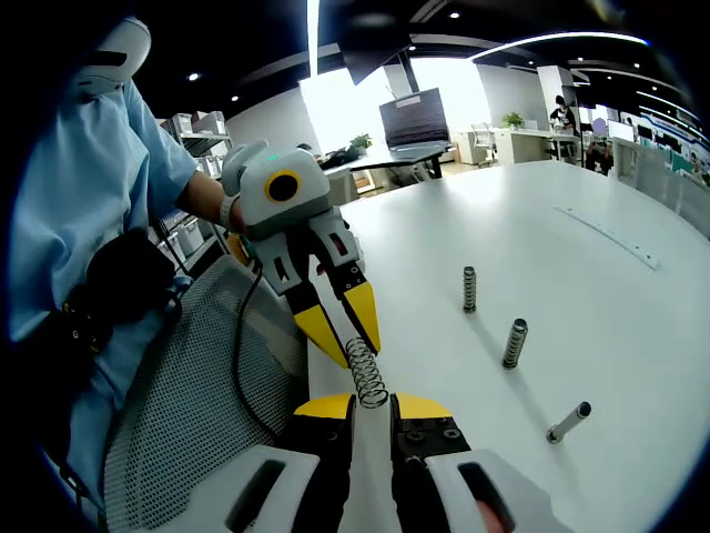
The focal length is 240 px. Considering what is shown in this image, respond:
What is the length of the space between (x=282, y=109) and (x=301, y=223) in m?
4.579

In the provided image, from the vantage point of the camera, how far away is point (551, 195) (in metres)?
0.448

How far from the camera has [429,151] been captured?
74.3cm

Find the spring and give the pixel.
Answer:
(366, 372)

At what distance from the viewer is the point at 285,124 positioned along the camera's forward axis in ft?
11.143

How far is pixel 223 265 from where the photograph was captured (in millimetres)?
276

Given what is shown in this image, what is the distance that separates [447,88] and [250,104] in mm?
3679

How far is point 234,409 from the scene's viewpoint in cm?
18.2

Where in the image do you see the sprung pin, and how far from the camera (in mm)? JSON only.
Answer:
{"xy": [469, 290], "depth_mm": 242}

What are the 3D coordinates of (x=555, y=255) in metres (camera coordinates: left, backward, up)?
(-0.299, -0.282, 0.042)

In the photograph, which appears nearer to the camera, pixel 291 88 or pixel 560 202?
pixel 560 202

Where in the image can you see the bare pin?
(568, 421)

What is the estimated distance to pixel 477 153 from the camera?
3.525 meters

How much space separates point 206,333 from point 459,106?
191.82 inches

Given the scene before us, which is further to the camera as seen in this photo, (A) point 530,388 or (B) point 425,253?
(B) point 425,253

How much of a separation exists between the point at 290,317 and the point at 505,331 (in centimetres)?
29.0

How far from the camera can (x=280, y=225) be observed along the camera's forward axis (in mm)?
185

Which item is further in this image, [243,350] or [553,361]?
[243,350]

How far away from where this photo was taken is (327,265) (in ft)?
0.615

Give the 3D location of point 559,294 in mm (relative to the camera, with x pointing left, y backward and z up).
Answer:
(-248, -226, -15)
